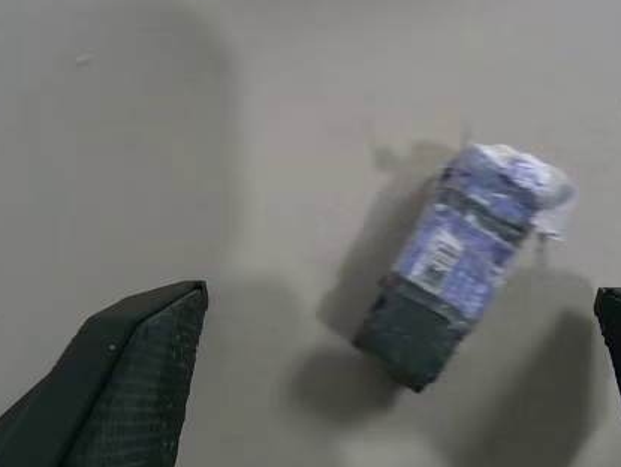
[request] Is the surface at column 252, row 72 nearer than 240 millimetres to the camera or not? Yes or no?
[reply] Yes
[request] what depth is the surface at column 452, row 313 at
[reply] 87 millimetres
[request] Camera-to-surface at column 398, row 316 range?
[reply] 89 millimetres
[request] At what distance from the camera does the surface at column 262, row 350 appear?
[reply] 104 millimetres
[request] What is the depth value of the surface at column 341, row 431?
[reply] 99 millimetres
[request] How far back from the lens is the surface at column 617, row 118?
[reply] 111 millimetres
[request] Estimate the distance from the camera to the surface at column 554, row 307.
[reply] 102 millimetres
